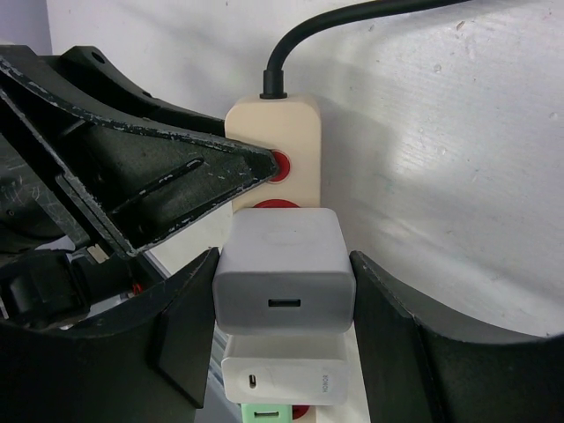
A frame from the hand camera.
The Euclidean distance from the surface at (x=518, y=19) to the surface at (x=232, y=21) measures 179 mm.
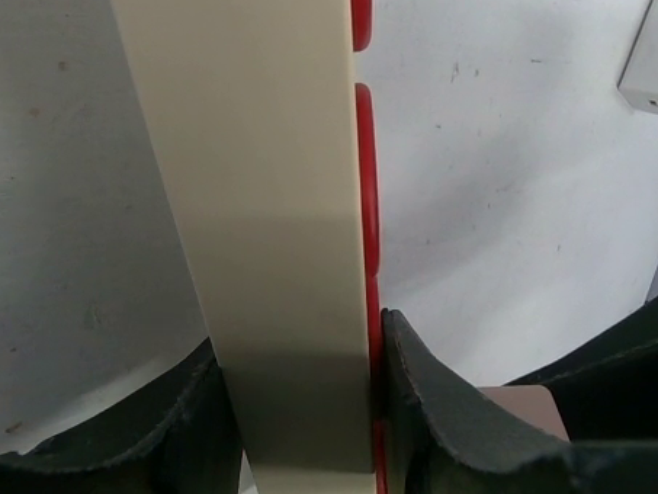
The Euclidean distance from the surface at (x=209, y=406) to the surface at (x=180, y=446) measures 17 mm.
